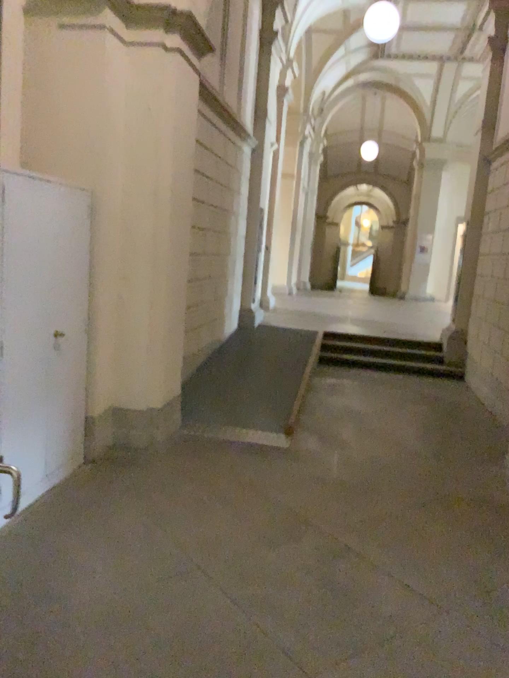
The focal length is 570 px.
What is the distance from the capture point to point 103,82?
12.2 feet

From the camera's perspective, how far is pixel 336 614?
8.36 ft

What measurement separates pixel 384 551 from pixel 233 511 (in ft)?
2.98

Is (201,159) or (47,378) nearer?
(47,378)

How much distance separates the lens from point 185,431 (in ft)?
15.7

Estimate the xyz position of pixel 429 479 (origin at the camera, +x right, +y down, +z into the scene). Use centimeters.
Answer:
(130, 109, 419)

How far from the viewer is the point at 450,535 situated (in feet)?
11.1

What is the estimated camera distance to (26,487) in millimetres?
3123

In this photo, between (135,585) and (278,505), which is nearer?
(135,585)

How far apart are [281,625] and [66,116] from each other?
3.22 meters

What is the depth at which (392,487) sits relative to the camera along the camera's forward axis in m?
3.99

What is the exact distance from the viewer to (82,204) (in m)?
3.51

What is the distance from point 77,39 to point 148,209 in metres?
1.14

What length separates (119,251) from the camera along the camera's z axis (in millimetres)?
3953

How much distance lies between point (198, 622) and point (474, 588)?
1.43m

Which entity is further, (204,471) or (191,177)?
(191,177)

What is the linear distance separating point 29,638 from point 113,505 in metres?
1.18

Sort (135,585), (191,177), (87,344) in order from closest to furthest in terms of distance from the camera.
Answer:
(135,585), (87,344), (191,177)

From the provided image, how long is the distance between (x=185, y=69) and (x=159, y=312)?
1.80m

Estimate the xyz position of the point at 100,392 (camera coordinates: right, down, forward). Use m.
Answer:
(-1.10, 0.43, 4.07)

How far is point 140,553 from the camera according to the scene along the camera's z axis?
2.92 meters

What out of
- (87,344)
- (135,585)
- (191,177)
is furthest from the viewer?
(191,177)

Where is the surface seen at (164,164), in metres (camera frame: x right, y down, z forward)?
(-0.65, -1.22, 4.13)
